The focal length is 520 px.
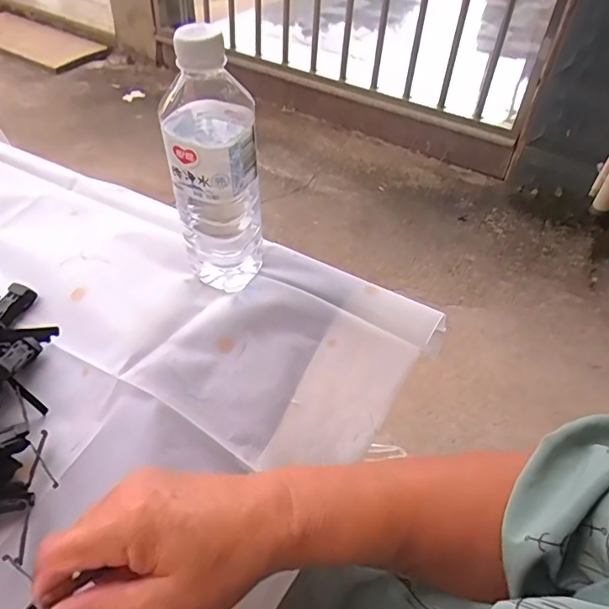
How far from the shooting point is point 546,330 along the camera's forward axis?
1.189m

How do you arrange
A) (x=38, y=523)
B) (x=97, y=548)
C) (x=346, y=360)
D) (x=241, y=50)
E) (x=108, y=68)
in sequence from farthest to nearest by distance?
(x=108, y=68)
(x=241, y=50)
(x=346, y=360)
(x=38, y=523)
(x=97, y=548)

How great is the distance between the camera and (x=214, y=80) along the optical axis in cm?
34.4

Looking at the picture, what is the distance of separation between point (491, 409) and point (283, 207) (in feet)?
2.599

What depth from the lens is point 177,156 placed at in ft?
1.234

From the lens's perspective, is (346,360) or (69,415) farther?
(346,360)

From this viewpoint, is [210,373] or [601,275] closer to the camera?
[210,373]

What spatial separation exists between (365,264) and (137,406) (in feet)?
3.335

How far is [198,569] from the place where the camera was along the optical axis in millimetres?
235

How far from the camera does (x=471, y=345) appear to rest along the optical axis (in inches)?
45.23

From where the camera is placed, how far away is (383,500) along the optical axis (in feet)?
0.911

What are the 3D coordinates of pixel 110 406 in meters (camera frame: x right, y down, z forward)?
(-0.139, 0.073, 0.372)

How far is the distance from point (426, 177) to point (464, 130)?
0.570ft

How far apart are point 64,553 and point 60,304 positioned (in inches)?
10.07

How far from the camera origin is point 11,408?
0.375 metres

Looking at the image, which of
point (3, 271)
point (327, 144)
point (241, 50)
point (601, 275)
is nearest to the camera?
point (3, 271)

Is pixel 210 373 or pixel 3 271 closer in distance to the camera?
pixel 210 373

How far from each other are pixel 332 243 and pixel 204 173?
102.0cm

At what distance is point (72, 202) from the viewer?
0.534 metres

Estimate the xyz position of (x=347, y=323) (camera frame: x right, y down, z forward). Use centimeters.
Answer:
(3.7, 1.6, 44.2)

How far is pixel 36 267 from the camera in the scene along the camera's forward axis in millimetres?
467

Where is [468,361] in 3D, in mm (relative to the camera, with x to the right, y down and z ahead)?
(348, 120, 1098)

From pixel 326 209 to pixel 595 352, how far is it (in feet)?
2.544
